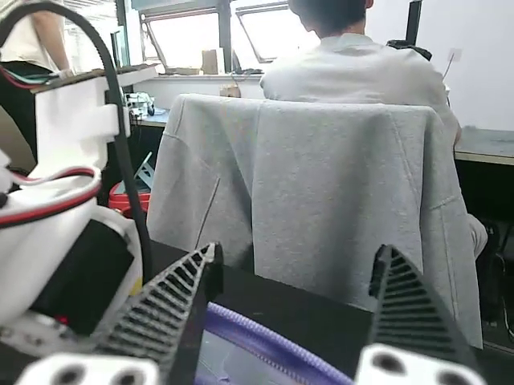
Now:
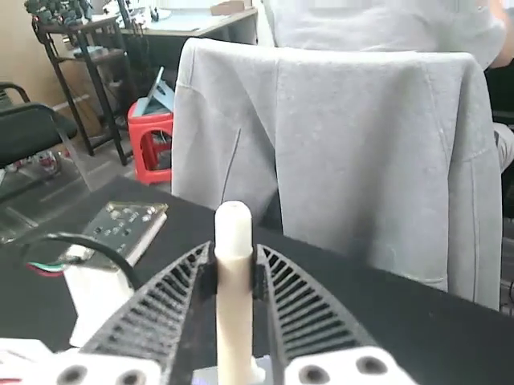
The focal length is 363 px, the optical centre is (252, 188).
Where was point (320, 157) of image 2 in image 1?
[296, 201]
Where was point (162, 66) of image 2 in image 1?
[151, 152]
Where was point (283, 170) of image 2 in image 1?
[259, 214]
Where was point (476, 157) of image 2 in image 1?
[445, 204]
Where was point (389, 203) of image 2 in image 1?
[363, 252]
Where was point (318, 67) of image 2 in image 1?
[296, 114]
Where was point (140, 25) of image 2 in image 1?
[136, 116]
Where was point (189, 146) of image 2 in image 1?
[167, 193]
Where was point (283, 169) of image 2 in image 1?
[258, 213]
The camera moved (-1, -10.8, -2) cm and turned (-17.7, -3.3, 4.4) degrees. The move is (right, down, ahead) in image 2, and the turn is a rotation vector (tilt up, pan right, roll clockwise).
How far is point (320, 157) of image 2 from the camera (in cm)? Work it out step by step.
In image 1: (296, 201)
Lens distortion: small
With the camera's turn undone = (296, 201) rotated by (17.7, 3.3, -4.4) degrees = (316, 81)
Shift in y = 81 - 157 = -76 px
Pixels from centre = 81 - 188 = -107 px
Depth = (focal length * move down - pixels from centre * move ahead) / shift = (363 * (-10.8) - (-107) * (-2)) / (-76) = (-3920.4 - 214) / (-76) = -4134.4 / (-76) = 54.4 cm
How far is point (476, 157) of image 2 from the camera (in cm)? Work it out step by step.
In image 1: (445, 204)
Lens distortion: small
With the camera's turn undone = (445, 204) rotated by (17.7, 3.3, -4.4) degrees = (478, 71)
Shift in y = 71 - 157 = -86 px
Pixels from centre = 71 - 188 = -117 px
Depth = (focal length * move down - pixels from centre * move ahead) / shift = (363 * (-10.8) - (-117) * (-2)) / (-86) = (-3920.4 - 234) / (-86) = -4154.4 / (-86) = 48.3 cm
